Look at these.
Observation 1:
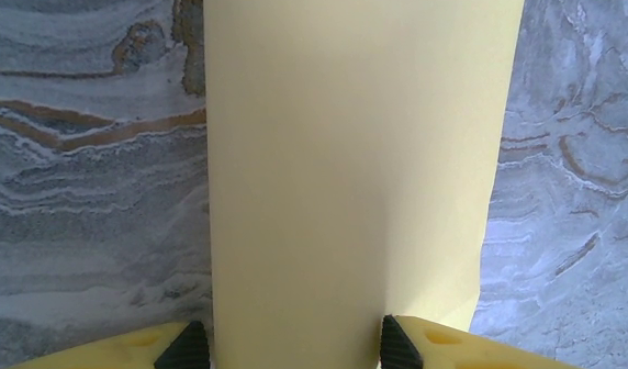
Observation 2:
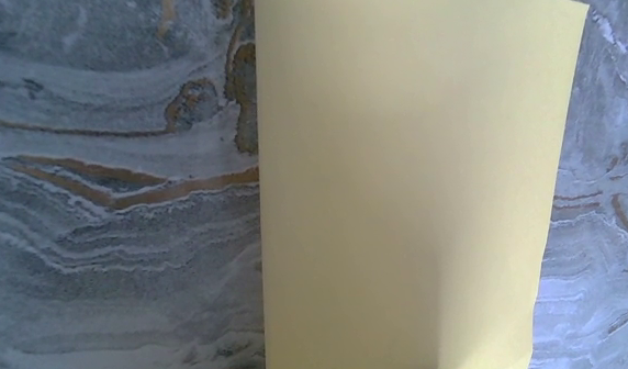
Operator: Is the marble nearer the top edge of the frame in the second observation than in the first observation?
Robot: no
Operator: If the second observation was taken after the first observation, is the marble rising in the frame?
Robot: no
